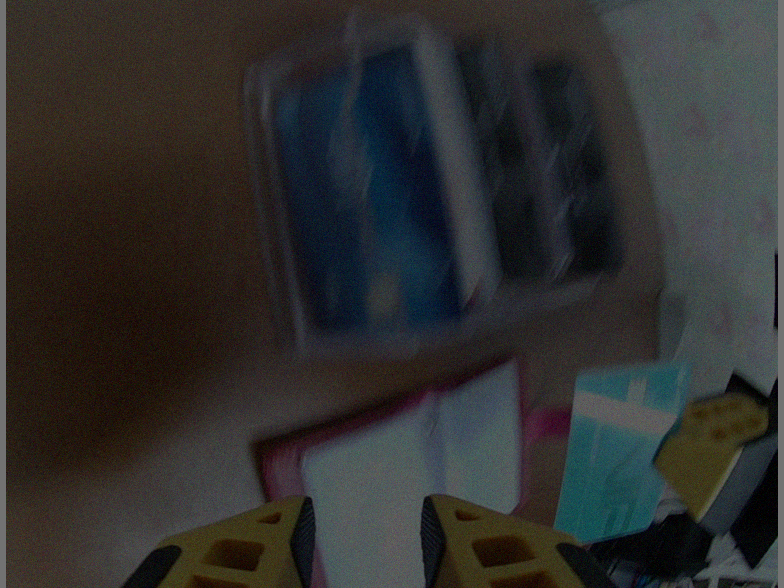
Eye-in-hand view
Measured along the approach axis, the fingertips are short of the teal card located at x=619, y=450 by 2.4 cm.
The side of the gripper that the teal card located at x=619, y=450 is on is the right.
